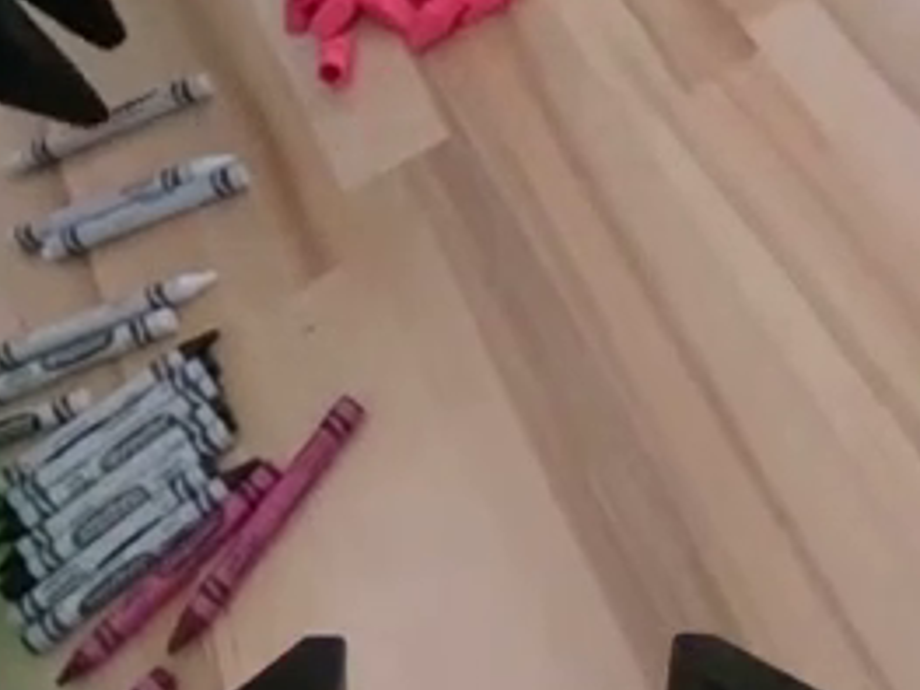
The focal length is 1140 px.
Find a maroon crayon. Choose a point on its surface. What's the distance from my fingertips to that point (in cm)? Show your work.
Where the fingertips would meet: pixel (519, 674), depth ≈ 10.9 cm
Maroon crayon: pixel (260, 530), depth ≈ 33.7 cm
Ahead = object depth - fingertip depth = 33.7 - 10.9 = 22.8 cm
Right of the fingertips ≈ -5.4 cm
Down from the fingertips ≈ -0.4 cm
Total distance = sqrt(ahead^2 + right^2 + down^2) = sqrt(22.8^2 + (-5.4)^2 + (-0.4)^2) = 23.4 cm
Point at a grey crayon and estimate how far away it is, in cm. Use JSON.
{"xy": [159, 103], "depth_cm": 42.9}
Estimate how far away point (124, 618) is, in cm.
34.2
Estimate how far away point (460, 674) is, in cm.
30.7
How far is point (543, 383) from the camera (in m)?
0.333
